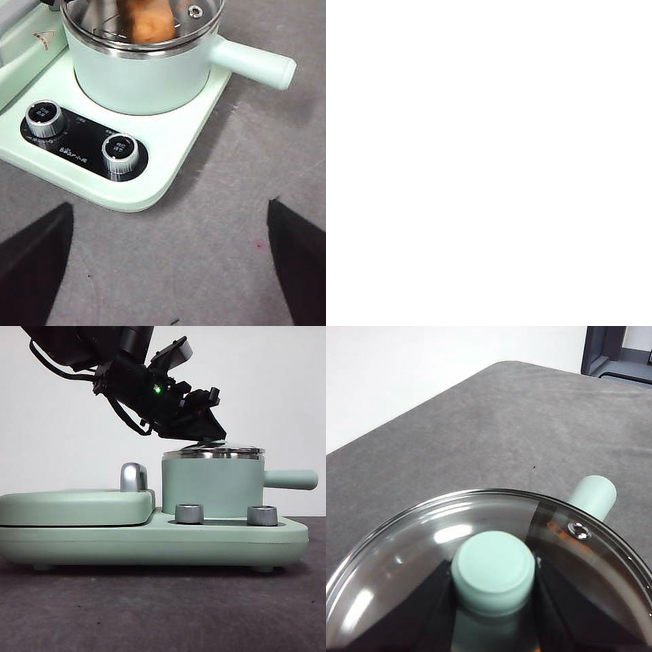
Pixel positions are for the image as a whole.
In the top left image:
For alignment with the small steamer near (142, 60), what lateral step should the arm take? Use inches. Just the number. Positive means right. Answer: -1.0
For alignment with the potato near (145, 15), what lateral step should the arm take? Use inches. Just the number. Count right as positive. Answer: -0.9
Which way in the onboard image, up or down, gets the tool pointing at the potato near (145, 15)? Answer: up
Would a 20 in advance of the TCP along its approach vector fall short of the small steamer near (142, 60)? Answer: no
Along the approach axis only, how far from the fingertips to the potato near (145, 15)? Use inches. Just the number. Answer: 11.1
